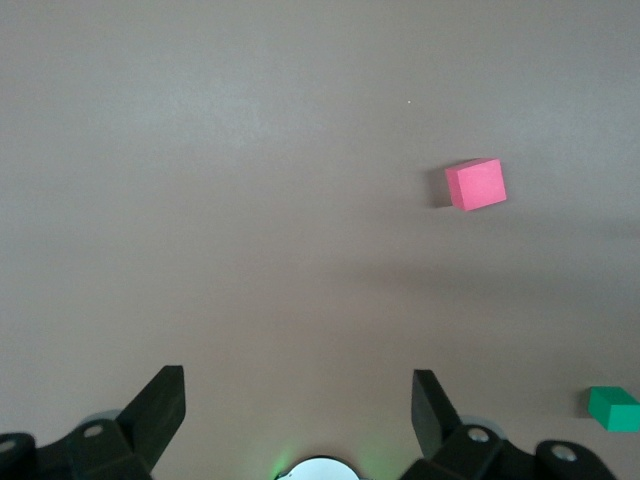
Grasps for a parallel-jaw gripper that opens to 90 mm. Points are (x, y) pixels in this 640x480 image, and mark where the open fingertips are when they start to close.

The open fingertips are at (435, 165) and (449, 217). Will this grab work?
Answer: No

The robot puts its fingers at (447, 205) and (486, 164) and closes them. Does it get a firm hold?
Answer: No

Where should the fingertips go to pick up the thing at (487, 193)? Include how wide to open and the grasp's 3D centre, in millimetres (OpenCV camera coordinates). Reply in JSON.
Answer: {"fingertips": [[462, 157], [485, 207]], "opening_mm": 82, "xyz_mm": [221, -89, 565]}

